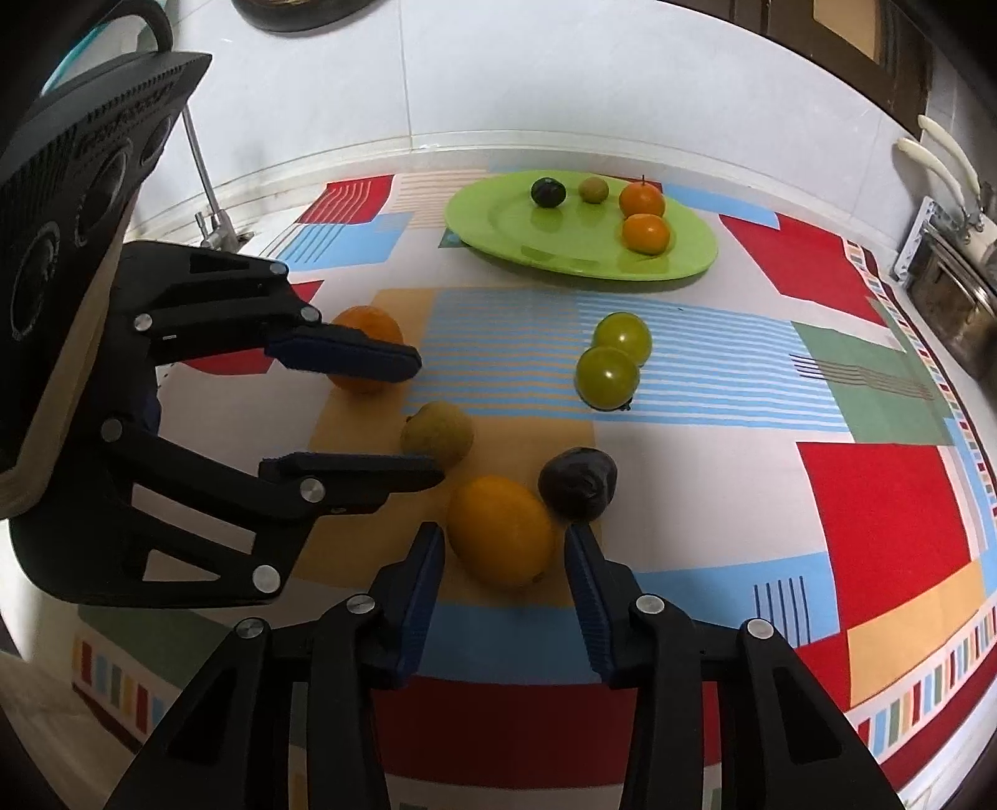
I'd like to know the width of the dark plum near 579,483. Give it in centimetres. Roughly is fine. Around 3 cm across.
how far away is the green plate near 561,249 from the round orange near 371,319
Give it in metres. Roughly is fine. approx 0.16 m
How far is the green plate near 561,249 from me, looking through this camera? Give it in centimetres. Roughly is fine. The green plate near 561,249 sits about 25 cm away.
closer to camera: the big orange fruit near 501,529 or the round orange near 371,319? The closer one is the big orange fruit.
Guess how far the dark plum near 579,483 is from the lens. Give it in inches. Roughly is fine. It's about 5 in away.
